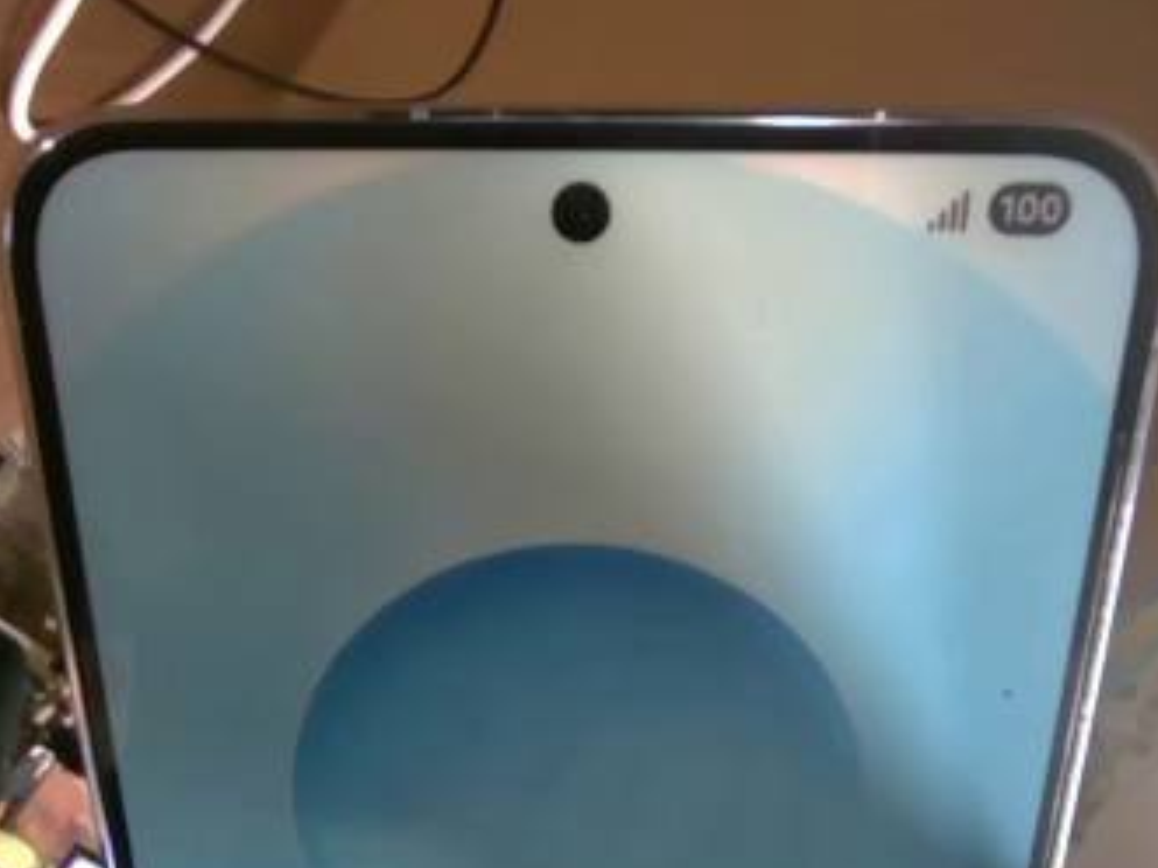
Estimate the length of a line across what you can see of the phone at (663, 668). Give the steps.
Physical span ≈ 7.2 cm
Edge pixels: (75, 668), (1096, 668)
Apparent span = 1096 - 75 = 1021 px
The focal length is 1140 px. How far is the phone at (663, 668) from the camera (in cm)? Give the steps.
Depth = focal length · physical span / apparent span = 1140 · 7.2 / 1021 = 8.0 cm
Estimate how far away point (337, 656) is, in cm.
8.0
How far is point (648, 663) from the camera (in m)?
0.081
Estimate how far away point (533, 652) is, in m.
0.080
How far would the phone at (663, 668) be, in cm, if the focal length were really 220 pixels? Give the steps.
Depth = focal length · physical span / apparent span = 220 · 7.2 / 1021 = 1.6 cm
